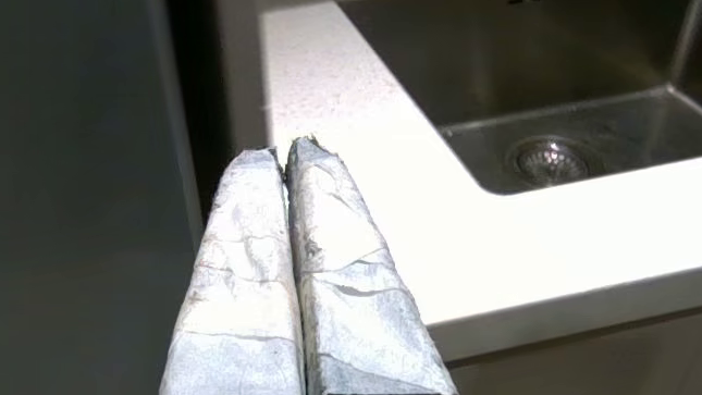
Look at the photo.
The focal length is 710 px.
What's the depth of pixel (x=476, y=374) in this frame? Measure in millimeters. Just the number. 514
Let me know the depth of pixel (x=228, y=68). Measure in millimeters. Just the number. 307
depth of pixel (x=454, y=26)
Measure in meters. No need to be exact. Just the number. 0.90
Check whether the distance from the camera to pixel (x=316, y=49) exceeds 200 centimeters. no
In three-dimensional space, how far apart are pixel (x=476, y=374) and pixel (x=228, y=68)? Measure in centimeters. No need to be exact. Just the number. 31
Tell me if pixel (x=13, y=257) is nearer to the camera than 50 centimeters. yes
